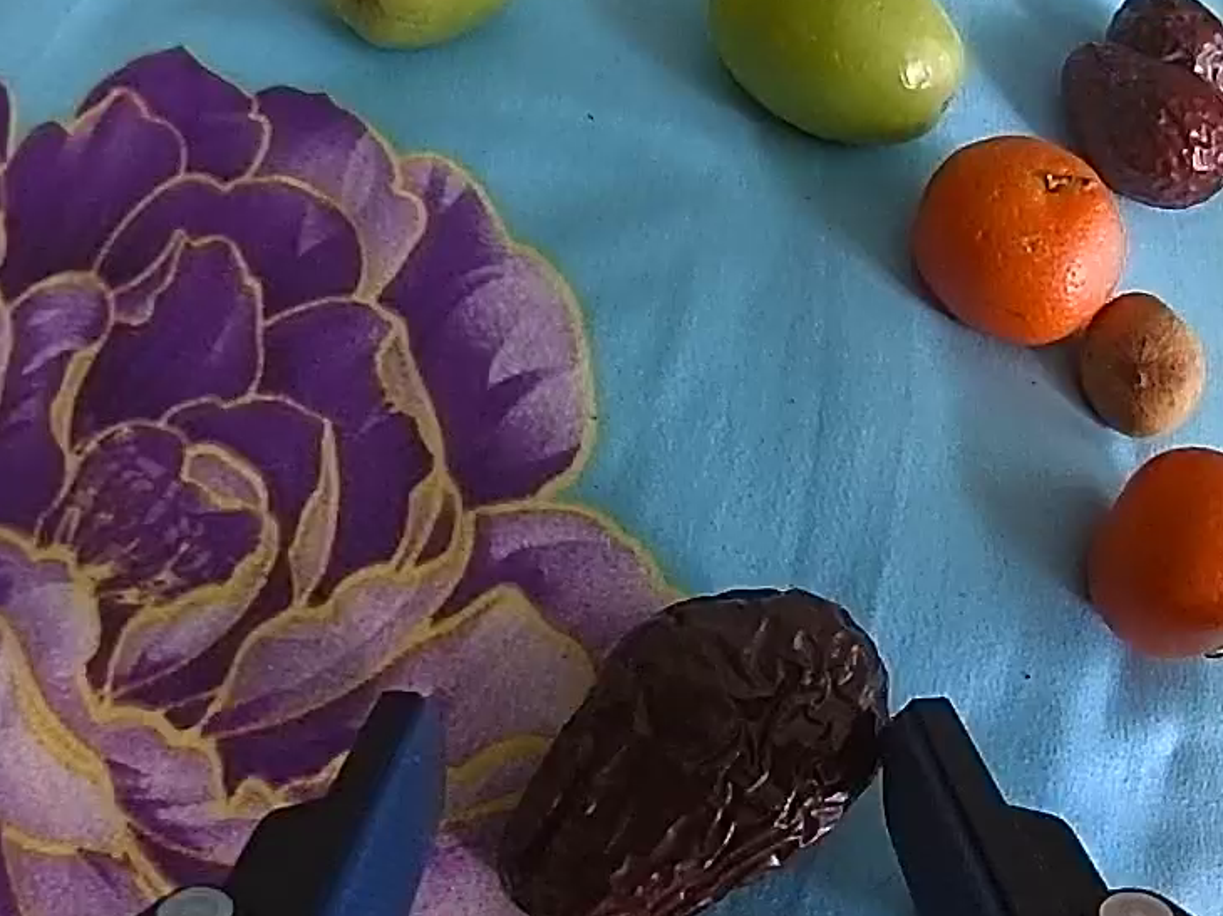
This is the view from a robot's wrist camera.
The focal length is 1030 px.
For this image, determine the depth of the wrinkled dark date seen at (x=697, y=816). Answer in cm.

11.7 cm.

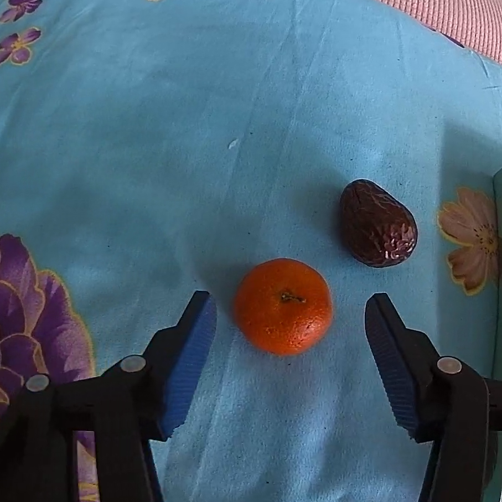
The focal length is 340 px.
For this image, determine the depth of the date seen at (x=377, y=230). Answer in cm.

14.3 cm.

